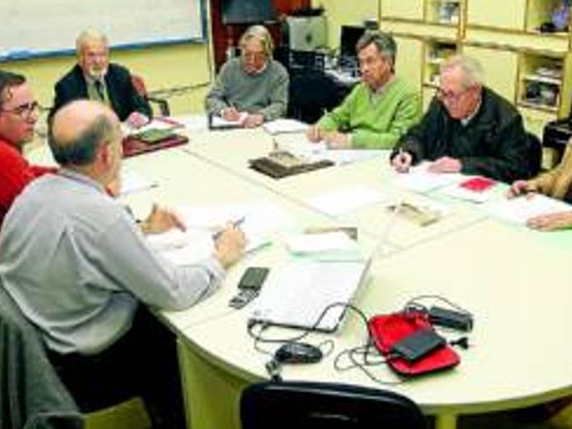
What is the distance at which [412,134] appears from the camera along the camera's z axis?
295cm

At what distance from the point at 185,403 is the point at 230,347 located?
0.46 m

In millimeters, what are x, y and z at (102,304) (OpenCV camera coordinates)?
(-458, 226, 1660)

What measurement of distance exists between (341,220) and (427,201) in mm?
353

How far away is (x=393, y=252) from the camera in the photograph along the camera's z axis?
191cm

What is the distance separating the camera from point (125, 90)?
3.80 meters

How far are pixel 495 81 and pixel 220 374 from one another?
3.22m

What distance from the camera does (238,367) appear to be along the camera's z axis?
141 cm

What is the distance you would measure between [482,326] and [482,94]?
4.93 feet

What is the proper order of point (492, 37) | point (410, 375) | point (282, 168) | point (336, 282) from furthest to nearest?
point (492, 37), point (282, 168), point (336, 282), point (410, 375)

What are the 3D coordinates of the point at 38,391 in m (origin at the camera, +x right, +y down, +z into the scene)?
(-0.51, 0.37, 1.38)

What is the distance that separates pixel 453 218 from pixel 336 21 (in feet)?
12.6

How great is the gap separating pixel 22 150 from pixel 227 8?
2.94 m

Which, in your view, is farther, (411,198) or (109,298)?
(411,198)

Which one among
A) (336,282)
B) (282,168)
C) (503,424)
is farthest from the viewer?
(282,168)

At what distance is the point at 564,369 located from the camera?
4.37ft

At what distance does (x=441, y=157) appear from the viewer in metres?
2.87

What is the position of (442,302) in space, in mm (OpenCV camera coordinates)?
(388, 217, 1615)

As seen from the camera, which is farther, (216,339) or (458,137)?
(458,137)

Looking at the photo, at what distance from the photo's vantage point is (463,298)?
1630 mm

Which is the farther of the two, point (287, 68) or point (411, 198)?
point (287, 68)

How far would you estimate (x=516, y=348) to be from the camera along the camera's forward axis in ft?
4.62

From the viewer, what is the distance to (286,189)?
249cm
